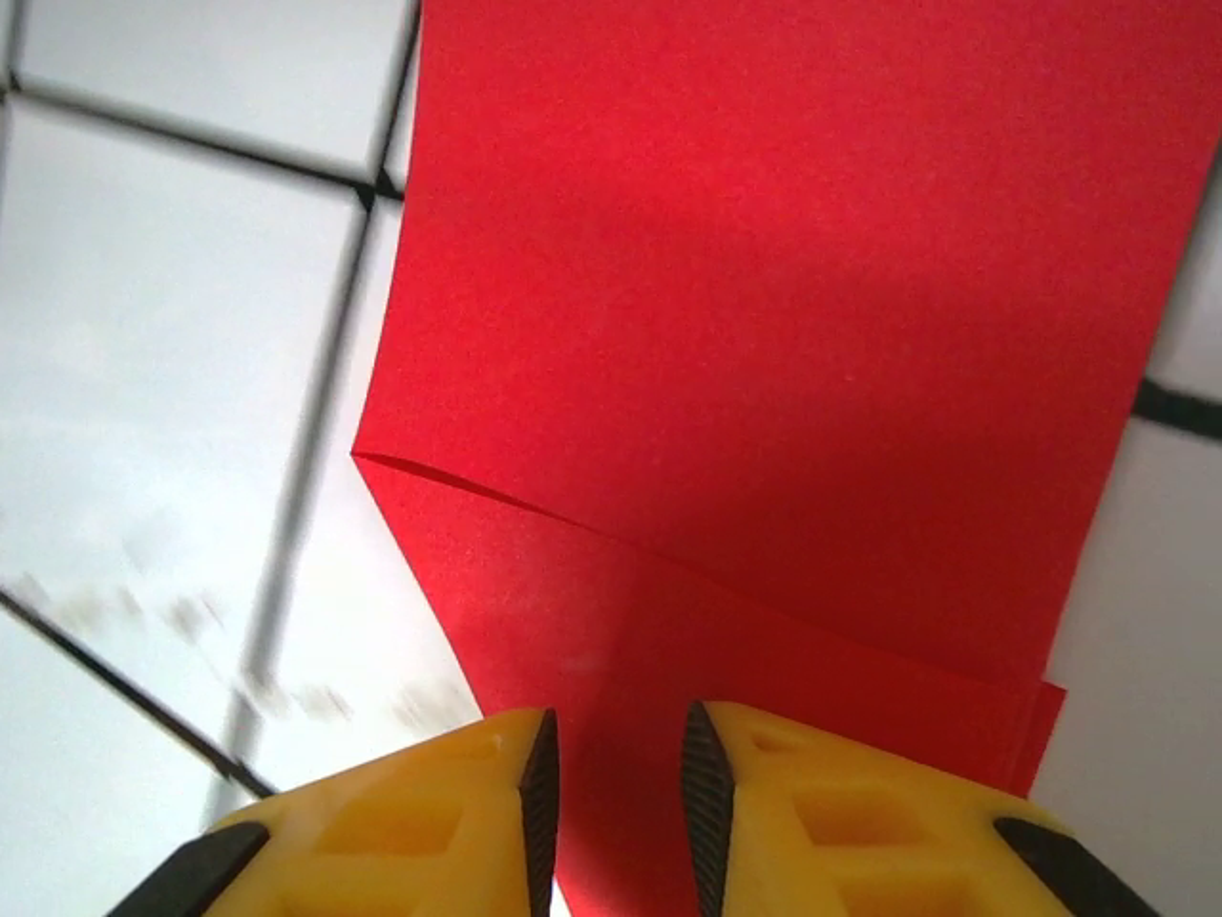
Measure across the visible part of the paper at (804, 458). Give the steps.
Physical size ≈ 9.7 cm
Opposite edges: (354, 458), (1112, 458)
Apparent size = 1112 − 354 = 758 px
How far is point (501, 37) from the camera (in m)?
0.101
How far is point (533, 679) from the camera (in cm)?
10.1
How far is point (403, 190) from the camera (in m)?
0.110
